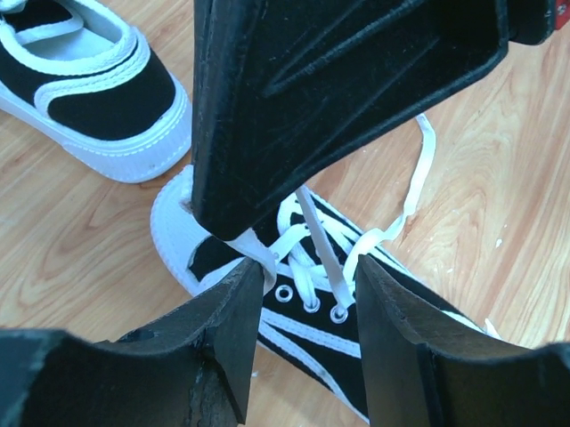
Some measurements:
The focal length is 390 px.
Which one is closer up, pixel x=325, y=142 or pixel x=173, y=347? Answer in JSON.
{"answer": "pixel x=173, y=347"}
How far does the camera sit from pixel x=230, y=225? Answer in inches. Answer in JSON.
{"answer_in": 3.7}
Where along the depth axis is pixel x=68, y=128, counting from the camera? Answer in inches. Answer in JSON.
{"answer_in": 9.1}
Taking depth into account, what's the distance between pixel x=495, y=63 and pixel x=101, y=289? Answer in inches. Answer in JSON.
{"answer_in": 9.3}
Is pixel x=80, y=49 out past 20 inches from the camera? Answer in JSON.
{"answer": false}
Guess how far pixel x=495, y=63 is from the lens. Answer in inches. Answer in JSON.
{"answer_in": 3.3}
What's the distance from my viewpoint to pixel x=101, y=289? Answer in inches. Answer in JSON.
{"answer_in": 9.4}
